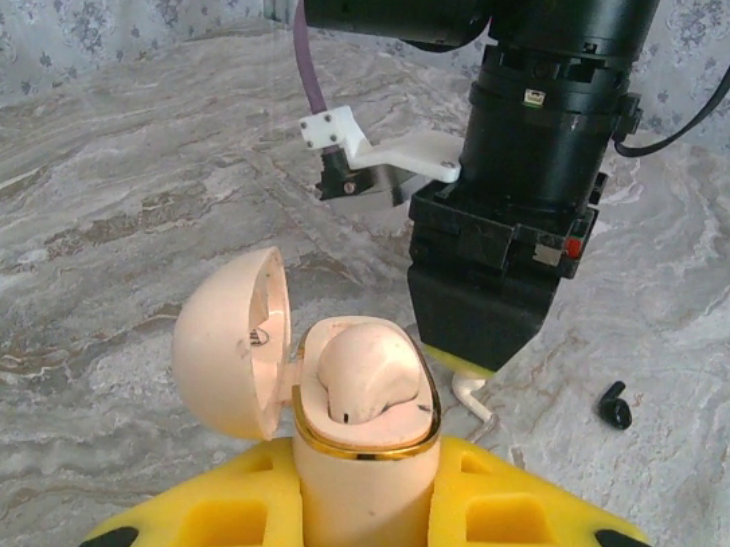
The distance between the lens and the cream charging case @ (365, 492) is 0.069m.
In the depth comparison of the surface at (230, 276) and the surface at (534, 79), the closer one is the surface at (230, 276).
The range from the camera to the surface at (221, 152) is 0.446m.
Measured from the camera, the surface at (65, 176) is 0.397m away.
From where the picture was taken, the surface at (378, 491) is about 0.069m away.
Comparing the surface at (8, 27) with the surface at (684, 340), the nearer to the camera is the surface at (684, 340).
